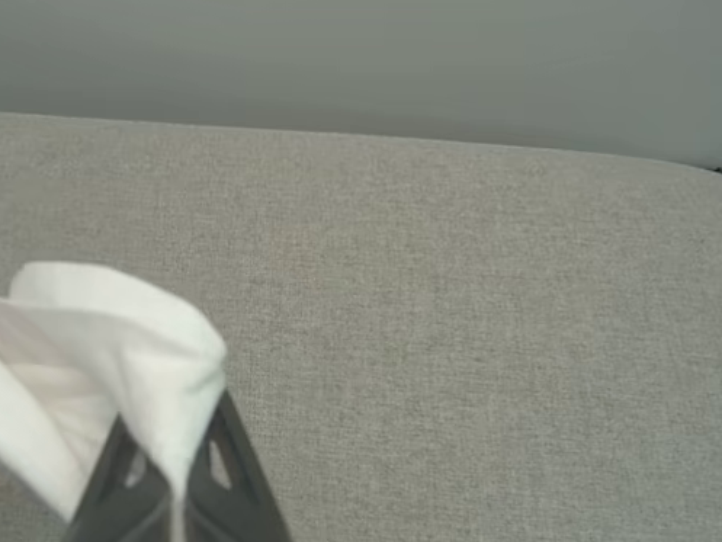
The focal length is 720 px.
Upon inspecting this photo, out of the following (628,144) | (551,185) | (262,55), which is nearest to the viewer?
(551,185)

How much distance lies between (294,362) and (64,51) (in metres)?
0.373

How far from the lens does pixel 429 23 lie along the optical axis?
529 mm

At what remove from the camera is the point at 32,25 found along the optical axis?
1.677ft

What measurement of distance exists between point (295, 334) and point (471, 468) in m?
0.087

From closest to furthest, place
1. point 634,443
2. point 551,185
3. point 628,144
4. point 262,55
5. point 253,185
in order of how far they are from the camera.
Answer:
1. point 634,443
2. point 253,185
3. point 551,185
4. point 262,55
5. point 628,144

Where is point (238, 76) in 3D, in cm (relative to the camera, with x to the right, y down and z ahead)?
(-9.4, -15.2, 56.3)

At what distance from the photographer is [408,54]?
0.550 m

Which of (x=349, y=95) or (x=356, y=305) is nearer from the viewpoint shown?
(x=356, y=305)

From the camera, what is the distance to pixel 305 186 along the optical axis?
366mm

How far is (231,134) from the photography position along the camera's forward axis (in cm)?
38.1

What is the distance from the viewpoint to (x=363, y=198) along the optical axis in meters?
0.369

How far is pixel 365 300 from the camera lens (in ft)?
1.083

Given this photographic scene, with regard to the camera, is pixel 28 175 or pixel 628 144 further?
pixel 628 144

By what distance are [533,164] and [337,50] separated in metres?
0.200

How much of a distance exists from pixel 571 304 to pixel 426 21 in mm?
255

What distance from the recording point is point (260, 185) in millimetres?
359

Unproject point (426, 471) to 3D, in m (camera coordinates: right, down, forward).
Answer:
(0.025, 0.078, 0.290)

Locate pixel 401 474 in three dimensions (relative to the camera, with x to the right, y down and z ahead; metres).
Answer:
(0.016, 0.079, 0.287)

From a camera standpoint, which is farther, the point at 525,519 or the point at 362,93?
the point at 362,93

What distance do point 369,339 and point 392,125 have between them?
32.3cm

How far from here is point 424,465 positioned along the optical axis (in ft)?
0.957

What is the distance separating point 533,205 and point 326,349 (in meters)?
0.142
